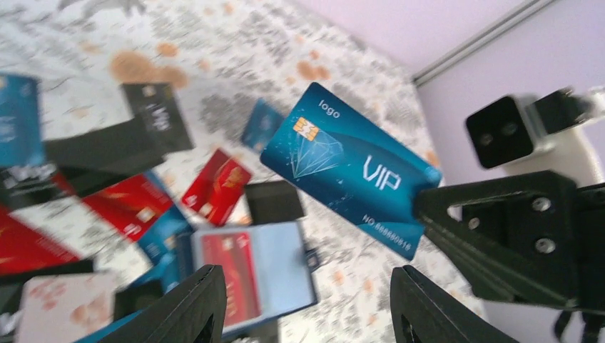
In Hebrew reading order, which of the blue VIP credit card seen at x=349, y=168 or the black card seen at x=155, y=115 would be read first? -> the blue VIP credit card
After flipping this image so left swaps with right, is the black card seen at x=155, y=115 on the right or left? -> right
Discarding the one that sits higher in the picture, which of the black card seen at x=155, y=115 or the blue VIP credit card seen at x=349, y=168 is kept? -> the blue VIP credit card
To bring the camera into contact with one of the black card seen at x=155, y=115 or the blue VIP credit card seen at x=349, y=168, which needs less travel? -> the blue VIP credit card
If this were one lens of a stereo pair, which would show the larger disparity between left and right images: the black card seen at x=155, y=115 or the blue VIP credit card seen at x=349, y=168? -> the blue VIP credit card
